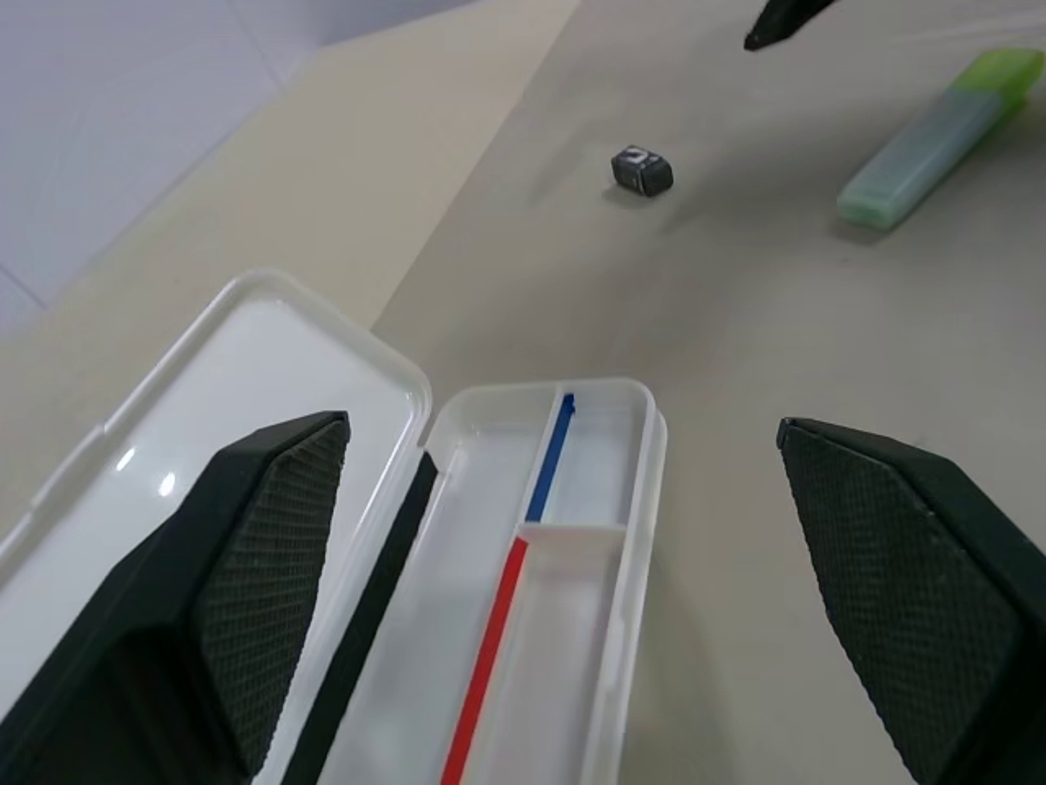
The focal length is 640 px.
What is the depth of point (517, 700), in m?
0.187
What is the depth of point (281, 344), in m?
0.235
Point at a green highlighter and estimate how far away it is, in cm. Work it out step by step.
Position in the image: (876, 200)
Opposite edges: (853, 223), (1029, 49)
Size in pixels = √((1029 - 853)² + (223 - 49)²) = 247 px
Physical size ≈ 10.4 cm
Distance from the camera = focal length · physical size / size in pixels = 640 · 10.4 / 247 = 26.9 cm
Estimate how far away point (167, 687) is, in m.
0.058
